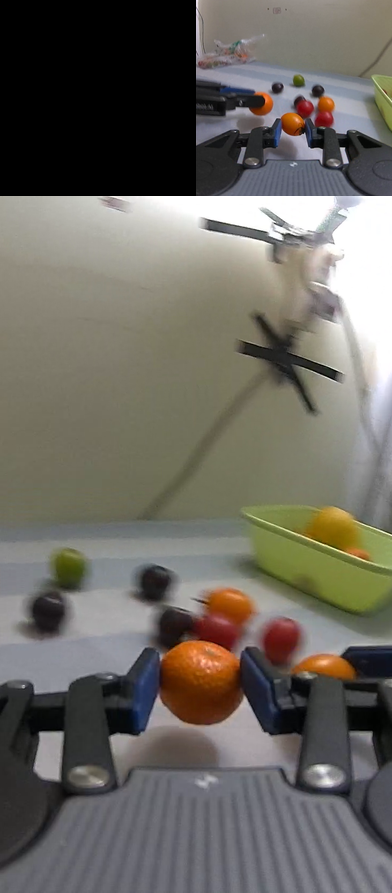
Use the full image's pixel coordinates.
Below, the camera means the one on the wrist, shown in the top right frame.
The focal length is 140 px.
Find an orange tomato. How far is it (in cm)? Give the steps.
Location: (292, 124)
Opposite edges: (291, 112), (294, 136)
Apparent size = √((294 - 291)² + (136 - 112)²) = 24 px
True size ≈ 2.4 cm
Distance = focal length × true size / apparent size = 140 × 2.4 / 24 = 14.0 cm
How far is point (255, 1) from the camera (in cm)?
47.0
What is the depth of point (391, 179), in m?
0.04
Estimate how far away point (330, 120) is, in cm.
19.7
